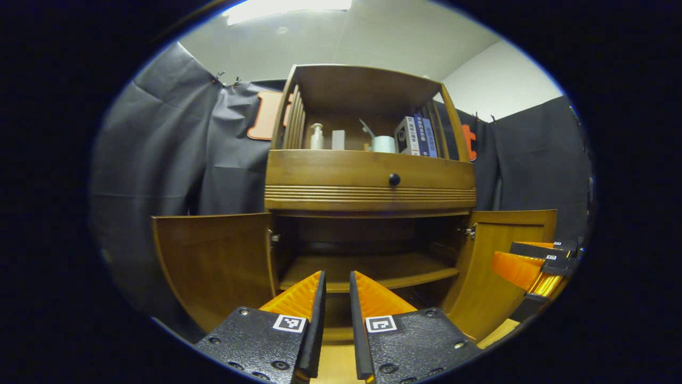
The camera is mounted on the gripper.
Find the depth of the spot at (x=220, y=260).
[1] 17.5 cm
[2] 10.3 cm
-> 1
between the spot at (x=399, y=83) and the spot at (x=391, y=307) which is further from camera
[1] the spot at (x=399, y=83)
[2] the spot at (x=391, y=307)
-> 1
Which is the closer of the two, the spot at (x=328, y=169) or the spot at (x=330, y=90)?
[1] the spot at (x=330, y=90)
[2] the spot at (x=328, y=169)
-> 2
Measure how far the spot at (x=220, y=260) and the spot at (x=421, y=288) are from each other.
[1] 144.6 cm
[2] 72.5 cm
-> 2
